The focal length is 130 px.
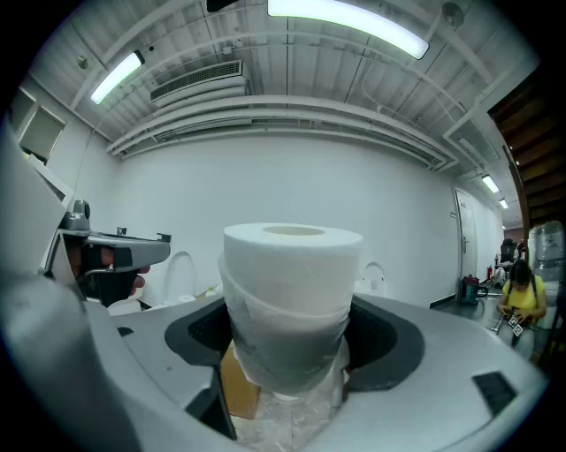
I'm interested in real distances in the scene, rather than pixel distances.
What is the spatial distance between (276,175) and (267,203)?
1.223 feet

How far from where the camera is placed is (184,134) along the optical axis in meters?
1.580

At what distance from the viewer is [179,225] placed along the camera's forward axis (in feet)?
4.824

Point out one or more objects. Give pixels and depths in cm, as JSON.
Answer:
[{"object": "roll", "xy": [291, 301], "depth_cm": 6.2}]

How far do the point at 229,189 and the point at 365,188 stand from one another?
1.686 meters

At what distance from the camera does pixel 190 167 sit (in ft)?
5.247

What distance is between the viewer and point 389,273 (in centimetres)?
131.1

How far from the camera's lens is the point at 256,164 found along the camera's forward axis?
1569 mm

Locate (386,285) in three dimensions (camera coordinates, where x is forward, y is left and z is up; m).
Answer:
(1.230, -1.142, -0.668)

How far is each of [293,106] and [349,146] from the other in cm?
92.6

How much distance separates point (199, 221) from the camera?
1.473 metres

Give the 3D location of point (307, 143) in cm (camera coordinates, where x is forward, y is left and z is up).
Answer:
(160.9, -29.6, 112.4)

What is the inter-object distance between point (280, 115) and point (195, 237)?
1.806 m

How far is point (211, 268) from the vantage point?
138.3cm

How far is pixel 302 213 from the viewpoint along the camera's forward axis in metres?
1.455
